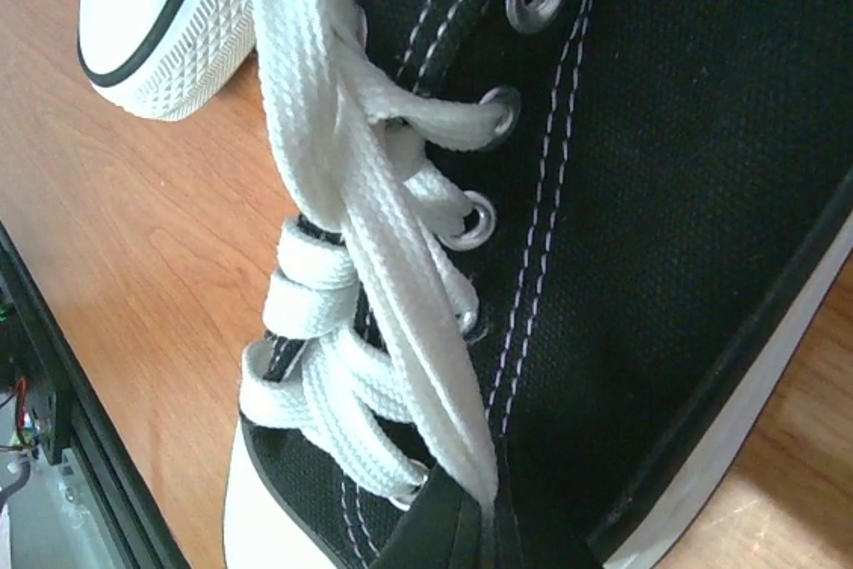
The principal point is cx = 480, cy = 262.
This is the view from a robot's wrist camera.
> Determine the 3D coordinates of the shoe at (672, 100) in the camera frame, defined as x right, y down, z forward, and express them in cm.
(2.4, -2.1, 7.5)
> Locate the white sole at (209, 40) relative to the gripper fingertips. Express the answer as x, y, z in cm on the camera axes x right, y down, z forward.
(-8.0, -9.8, 7.6)
